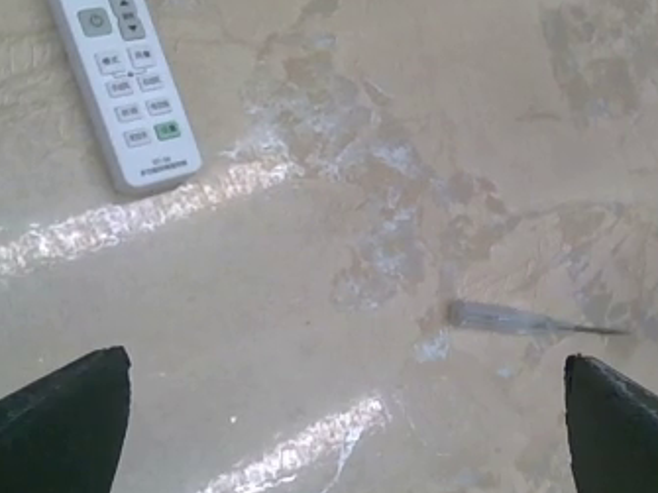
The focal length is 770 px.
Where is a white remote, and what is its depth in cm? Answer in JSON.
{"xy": [101, 10], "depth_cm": 31.9}
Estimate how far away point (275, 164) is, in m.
0.371
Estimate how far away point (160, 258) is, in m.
0.334
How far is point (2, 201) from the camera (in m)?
0.305
